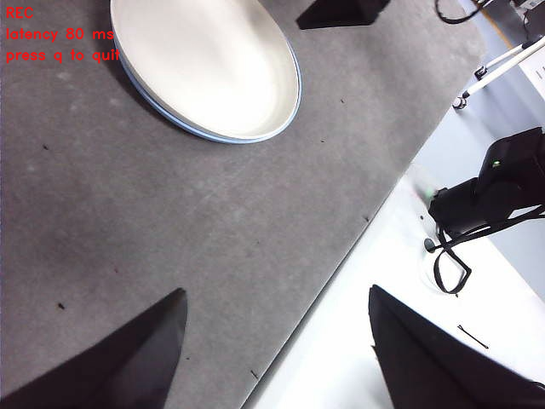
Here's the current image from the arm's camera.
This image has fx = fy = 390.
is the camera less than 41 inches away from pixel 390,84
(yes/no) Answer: yes
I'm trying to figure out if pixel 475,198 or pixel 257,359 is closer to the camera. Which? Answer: pixel 257,359
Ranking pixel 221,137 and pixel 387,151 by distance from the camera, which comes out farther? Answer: pixel 387,151
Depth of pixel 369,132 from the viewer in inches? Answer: 20.3
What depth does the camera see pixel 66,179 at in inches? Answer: 11.8
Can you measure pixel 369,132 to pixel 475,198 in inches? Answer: 6.1
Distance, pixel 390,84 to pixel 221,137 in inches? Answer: 12.9
